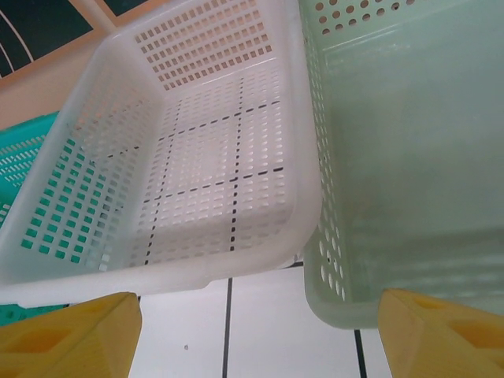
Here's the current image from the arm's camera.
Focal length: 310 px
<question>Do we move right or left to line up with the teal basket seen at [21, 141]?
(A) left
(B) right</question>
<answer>A</answer>
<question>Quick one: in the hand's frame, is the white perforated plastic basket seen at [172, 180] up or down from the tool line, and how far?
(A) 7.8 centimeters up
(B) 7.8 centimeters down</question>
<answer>B</answer>
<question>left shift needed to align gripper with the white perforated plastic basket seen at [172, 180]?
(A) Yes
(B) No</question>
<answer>A</answer>
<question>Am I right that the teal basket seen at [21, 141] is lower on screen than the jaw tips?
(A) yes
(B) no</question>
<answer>B</answer>
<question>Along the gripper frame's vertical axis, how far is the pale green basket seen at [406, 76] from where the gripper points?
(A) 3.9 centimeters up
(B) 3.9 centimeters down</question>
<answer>A</answer>
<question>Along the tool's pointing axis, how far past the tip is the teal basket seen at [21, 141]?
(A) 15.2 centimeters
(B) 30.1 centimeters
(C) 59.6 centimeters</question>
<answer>B</answer>
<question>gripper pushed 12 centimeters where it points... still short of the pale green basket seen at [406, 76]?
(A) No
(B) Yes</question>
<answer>B</answer>
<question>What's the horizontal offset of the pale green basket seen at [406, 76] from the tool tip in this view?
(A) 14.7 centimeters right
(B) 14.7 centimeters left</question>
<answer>A</answer>
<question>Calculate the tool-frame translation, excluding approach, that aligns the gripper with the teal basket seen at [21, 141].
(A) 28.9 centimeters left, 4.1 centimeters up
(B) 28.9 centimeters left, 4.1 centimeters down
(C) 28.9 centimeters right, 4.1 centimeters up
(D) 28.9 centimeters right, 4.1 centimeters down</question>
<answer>B</answer>
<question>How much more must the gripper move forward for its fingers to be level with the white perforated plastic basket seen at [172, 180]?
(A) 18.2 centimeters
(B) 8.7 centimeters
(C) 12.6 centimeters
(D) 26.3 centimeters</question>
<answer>D</answer>
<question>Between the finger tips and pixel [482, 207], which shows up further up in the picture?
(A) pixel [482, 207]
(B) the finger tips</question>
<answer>A</answer>
